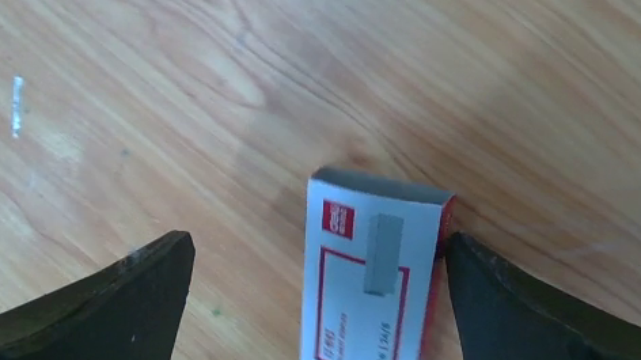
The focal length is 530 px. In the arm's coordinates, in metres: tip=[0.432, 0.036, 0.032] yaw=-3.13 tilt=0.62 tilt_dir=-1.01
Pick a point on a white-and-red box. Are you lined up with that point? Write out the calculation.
White-and-red box: pixel (376, 230)
Spot straight below the gripper: (323, 239)
Gap right in the image ≈ 0.016 m
Gap up in the image ≈ 0.006 m
Image right, in the arm's axes = (cos(yaw), sin(yaw)) = (cos(-3.13), sin(-3.13)) = (-1.000, -0.012)
Image up, in the arm's axes = (-sin(yaw), cos(yaw)) = (0.012, -1.000)
Move = gap right × image right + gap up × image up = 0.016 × (-1.000, -0.012) + 0.006 × (0.012, -1.000) = (-0.016, -0.006) m
New position = tip + move = (0.432, 0.036) + (-0.016, -0.006) = (0.416, 0.030) m
Distance to move = √((-0.016)² + (-0.006)²) = 0.017 m
Lined up (within 0.02 m)? 0.017 < 0.02, so yes
